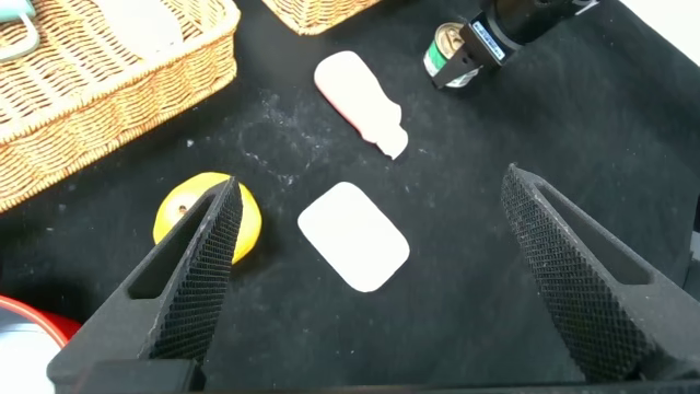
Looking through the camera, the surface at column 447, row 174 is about 35.9 centimetres away.
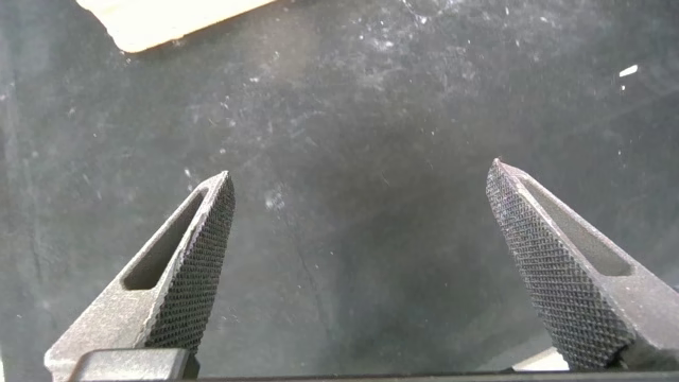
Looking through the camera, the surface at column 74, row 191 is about 36.1 centimetres away.
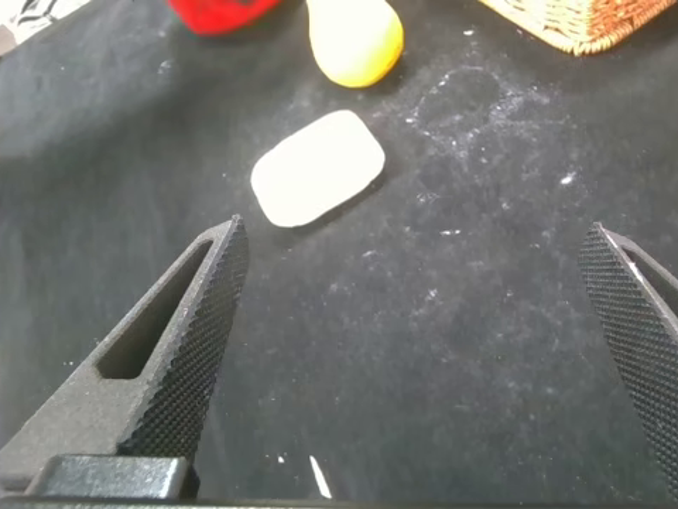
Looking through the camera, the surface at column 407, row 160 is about 30.6 centimetres away.
